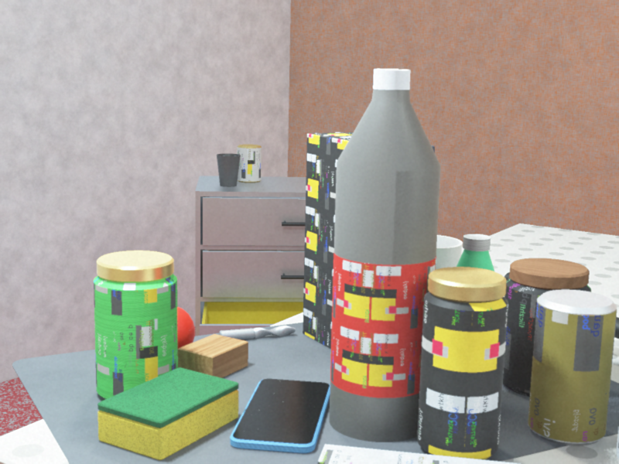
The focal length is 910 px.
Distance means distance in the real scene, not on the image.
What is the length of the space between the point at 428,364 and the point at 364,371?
0.194ft

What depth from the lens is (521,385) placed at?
88.3cm

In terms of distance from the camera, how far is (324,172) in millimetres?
993

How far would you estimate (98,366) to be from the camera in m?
0.84

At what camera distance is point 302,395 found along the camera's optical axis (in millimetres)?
854

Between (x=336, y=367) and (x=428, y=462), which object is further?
(x=336, y=367)

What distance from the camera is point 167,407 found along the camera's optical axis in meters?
0.75

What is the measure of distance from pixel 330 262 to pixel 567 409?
1.055ft

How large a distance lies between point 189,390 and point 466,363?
24.0cm

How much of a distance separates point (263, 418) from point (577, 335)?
277 millimetres

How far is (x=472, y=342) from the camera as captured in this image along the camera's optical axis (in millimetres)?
712

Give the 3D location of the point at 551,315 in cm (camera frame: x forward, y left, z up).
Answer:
(76.4, -20.2, -7.0)

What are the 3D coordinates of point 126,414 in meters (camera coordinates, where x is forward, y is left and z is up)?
(0.741, 0.148, -0.148)

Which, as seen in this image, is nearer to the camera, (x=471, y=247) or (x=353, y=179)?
(x=353, y=179)

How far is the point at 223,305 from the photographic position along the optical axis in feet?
9.00

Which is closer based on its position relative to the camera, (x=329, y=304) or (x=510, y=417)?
(x=510, y=417)

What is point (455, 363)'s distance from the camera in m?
0.72
